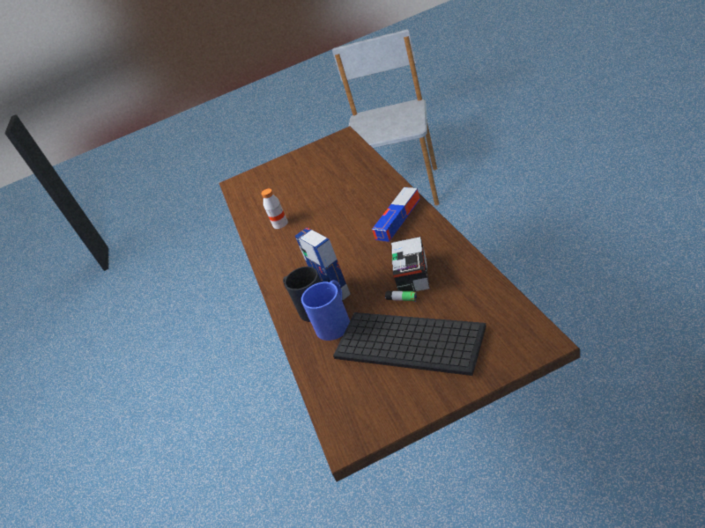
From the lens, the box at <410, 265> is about 1.3 m away.
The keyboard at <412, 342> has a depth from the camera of 1.2 m.
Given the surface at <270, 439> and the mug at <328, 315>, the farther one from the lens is the surface at <270, 439>.
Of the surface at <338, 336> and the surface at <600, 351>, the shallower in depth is the surface at <338, 336>.
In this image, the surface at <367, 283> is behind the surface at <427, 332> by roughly 0.2 m.
